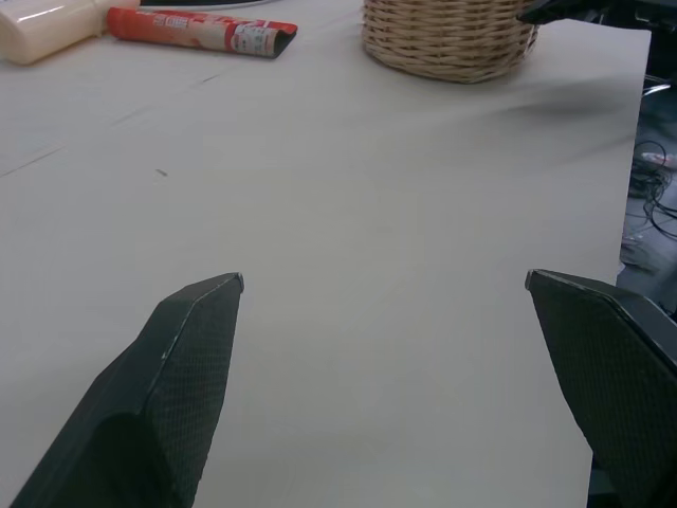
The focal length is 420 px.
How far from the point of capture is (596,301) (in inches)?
2.96

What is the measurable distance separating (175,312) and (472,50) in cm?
44.2

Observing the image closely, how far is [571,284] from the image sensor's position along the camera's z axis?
0.09m

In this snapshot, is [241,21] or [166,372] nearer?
[166,372]

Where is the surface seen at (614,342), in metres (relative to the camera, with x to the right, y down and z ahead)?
(0.047, 0.015, 0.070)

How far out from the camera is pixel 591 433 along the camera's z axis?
0.250 ft

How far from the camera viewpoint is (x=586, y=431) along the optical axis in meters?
0.08

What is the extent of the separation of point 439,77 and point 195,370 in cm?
44.6

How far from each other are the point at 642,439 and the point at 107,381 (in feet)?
0.27

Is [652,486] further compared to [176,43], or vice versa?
[176,43]

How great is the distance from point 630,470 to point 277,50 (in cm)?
50.8

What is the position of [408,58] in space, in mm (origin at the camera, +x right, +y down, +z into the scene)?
(77, -209, 437)

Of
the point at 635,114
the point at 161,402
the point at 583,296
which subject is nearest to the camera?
the point at 161,402

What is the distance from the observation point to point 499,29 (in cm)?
40.9

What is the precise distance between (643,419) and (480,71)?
443 mm

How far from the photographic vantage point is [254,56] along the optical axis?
0.48 metres

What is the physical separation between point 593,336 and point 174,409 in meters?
0.07

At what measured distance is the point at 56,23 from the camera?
0.45 m

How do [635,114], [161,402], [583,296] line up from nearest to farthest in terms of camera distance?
1. [161,402]
2. [583,296]
3. [635,114]

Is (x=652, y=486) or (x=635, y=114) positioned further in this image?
(x=635, y=114)

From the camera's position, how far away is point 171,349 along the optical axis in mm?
64

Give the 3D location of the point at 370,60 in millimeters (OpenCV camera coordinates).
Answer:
(41, -230, 487)

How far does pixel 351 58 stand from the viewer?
49.0 centimetres
